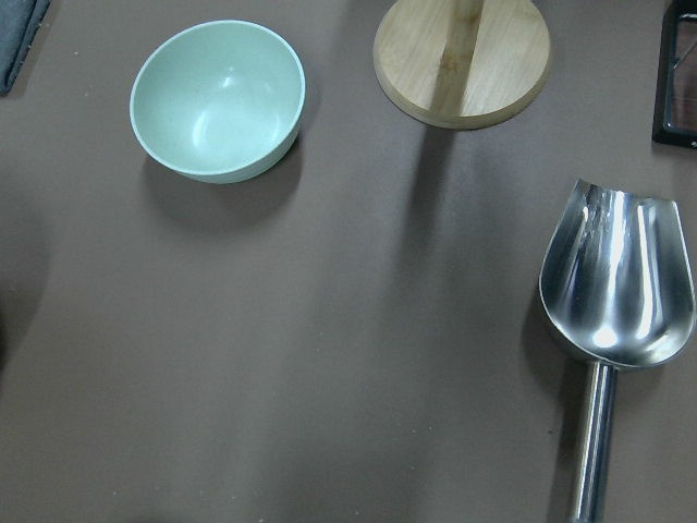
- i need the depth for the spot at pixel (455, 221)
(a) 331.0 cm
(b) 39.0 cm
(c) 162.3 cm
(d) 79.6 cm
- b
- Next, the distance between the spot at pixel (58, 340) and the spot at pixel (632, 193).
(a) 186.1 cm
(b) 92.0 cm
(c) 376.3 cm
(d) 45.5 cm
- d
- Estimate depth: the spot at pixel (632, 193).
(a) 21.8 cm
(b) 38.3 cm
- b
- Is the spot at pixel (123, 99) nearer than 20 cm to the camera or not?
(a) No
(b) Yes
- a
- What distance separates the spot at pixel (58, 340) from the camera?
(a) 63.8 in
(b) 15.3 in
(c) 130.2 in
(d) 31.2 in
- b
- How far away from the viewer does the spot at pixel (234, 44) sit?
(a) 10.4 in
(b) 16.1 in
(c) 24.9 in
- b
